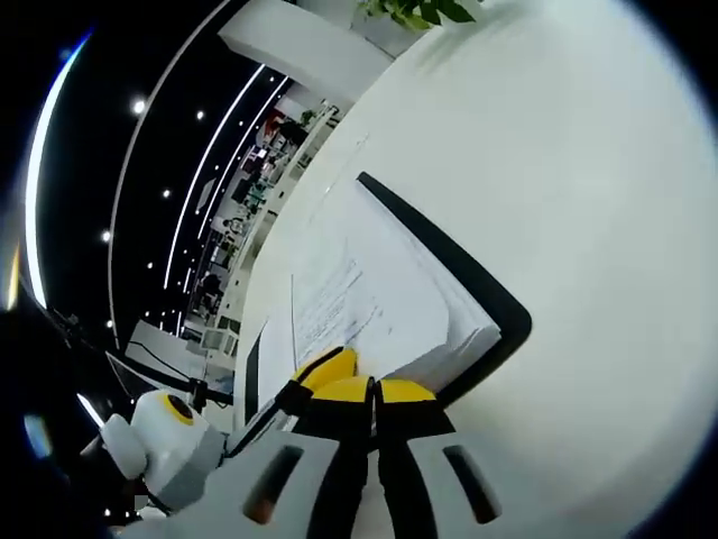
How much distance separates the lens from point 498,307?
0.105 m

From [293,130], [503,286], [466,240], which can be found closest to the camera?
[503,286]

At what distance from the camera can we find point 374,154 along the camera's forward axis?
33.7cm

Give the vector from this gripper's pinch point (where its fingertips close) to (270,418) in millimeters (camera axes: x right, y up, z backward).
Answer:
(-76, -44, -17)

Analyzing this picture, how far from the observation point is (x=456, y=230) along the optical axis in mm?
150

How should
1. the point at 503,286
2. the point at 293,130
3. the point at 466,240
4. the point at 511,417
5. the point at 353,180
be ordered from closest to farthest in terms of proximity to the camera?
1. the point at 511,417
2. the point at 503,286
3. the point at 466,240
4. the point at 353,180
5. the point at 293,130

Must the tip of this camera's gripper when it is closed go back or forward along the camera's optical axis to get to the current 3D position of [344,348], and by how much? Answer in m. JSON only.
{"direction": "forward", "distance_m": 0.047}

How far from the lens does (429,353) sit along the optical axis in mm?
105

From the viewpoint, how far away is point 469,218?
5.65 inches

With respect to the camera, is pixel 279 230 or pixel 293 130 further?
pixel 293 130

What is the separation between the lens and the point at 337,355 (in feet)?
0.494

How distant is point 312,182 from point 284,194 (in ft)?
5.564

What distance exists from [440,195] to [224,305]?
3070mm

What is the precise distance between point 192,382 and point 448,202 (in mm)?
714

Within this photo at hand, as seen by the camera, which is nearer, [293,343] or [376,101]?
[293,343]

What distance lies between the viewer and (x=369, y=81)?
1.969 meters

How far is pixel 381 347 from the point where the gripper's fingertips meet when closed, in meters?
0.025

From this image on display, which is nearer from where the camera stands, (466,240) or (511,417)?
(511,417)

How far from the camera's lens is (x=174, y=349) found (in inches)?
130.44

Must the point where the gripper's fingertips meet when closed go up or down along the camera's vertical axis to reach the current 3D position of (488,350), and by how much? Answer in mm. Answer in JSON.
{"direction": "up", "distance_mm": 25}

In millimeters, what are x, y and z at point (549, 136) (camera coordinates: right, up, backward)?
(122, 94, -103)

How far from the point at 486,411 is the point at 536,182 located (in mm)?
129

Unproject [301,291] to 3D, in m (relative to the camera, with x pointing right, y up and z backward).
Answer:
(-0.092, -0.022, -0.318)

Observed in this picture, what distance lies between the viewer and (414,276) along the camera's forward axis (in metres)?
0.148

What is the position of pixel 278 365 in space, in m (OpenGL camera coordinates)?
(-0.123, -0.124, -0.294)

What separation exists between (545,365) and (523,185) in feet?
0.339

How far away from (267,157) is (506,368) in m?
5.254
